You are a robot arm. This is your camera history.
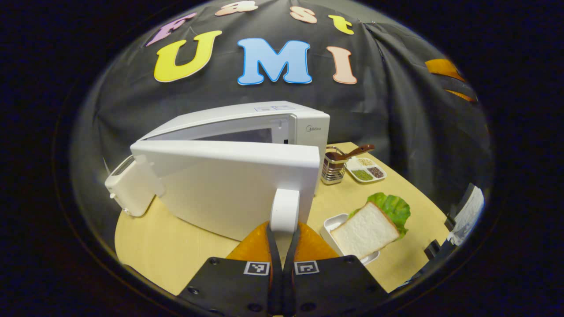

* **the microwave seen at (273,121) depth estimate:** 270 mm.
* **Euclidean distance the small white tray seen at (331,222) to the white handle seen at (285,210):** 245 mm.
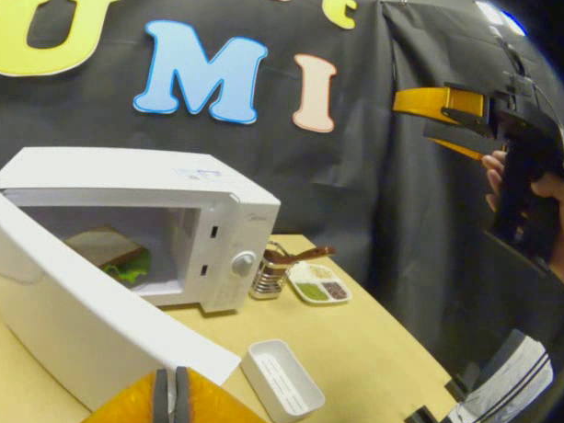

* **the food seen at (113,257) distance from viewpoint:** 497 mm.
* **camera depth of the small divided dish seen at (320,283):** 759 mm.
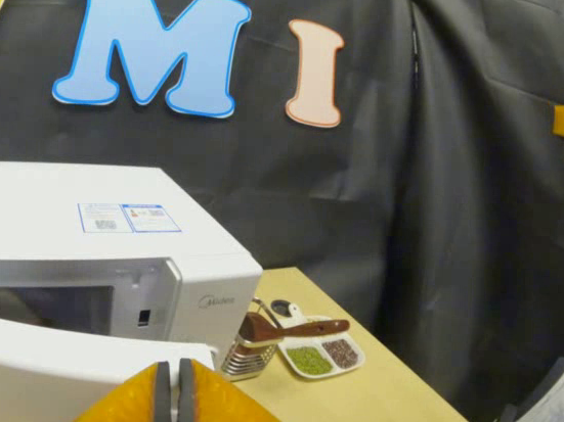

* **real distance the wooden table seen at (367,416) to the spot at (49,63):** 859 mm.
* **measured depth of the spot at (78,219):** 244 mm.
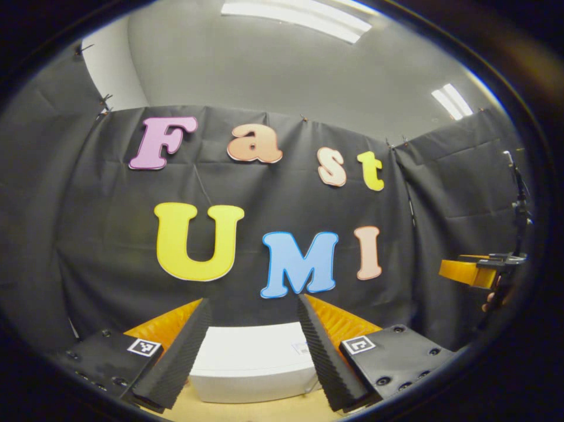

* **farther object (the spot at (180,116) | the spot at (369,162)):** The spot at (369,162).
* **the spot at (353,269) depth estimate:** 851 mm.
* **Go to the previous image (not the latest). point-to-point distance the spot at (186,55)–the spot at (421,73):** 723 mm.
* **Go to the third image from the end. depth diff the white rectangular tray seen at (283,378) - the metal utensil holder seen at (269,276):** -207 mm.
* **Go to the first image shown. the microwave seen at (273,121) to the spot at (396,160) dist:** 947 mm.
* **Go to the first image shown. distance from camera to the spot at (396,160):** 746 mm.
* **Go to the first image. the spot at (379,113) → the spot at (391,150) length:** 305 mm.
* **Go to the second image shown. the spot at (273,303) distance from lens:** 636 mm.
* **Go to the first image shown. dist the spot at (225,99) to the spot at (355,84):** 712 mm.
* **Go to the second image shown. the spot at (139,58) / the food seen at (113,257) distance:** 565 mm.
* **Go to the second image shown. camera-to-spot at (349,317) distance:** 682 mm.
